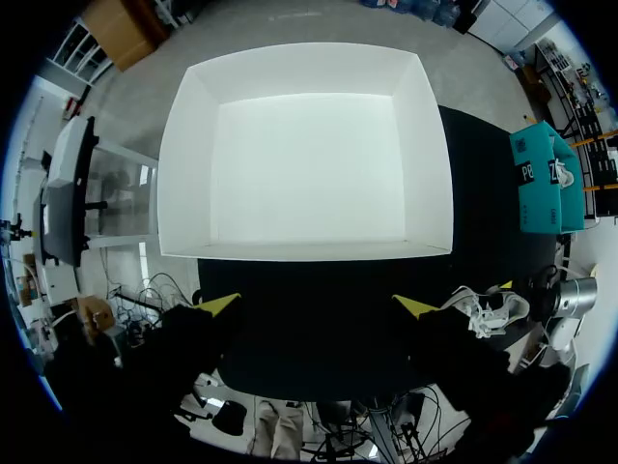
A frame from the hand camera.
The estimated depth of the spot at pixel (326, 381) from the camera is 14.1 inches.
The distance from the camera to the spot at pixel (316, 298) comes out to 14.0 inches.
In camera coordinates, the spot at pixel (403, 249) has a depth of 10.1 inches.
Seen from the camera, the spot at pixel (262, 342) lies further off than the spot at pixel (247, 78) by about 2.8 inches.
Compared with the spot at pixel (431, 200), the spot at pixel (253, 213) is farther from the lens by 3.7 inches.
